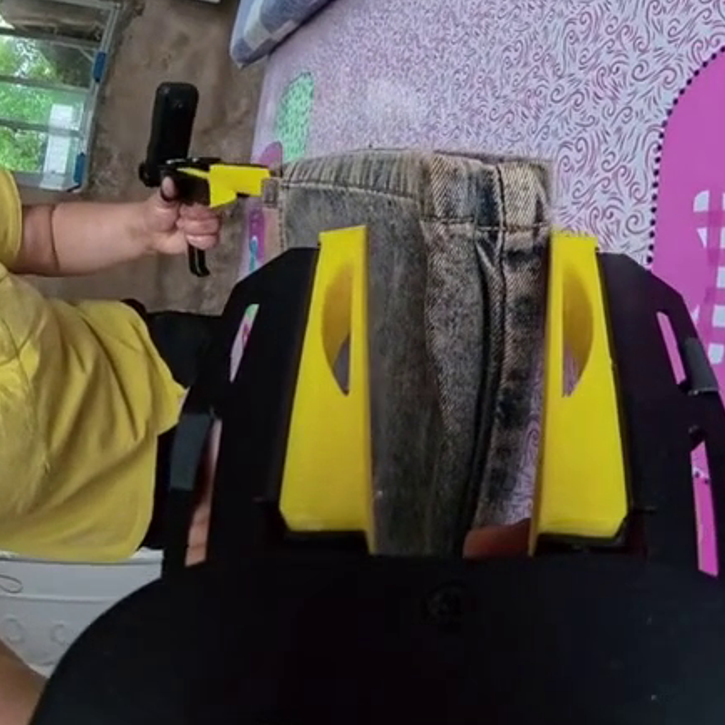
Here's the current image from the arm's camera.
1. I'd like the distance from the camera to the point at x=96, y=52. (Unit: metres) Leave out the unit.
2.444
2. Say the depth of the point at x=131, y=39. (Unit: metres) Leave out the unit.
2.424
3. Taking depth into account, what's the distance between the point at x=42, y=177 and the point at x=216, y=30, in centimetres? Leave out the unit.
153.0
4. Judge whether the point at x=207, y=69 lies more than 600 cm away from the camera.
no
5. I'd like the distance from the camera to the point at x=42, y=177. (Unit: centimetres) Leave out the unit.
260.2
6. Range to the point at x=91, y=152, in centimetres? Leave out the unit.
257.2
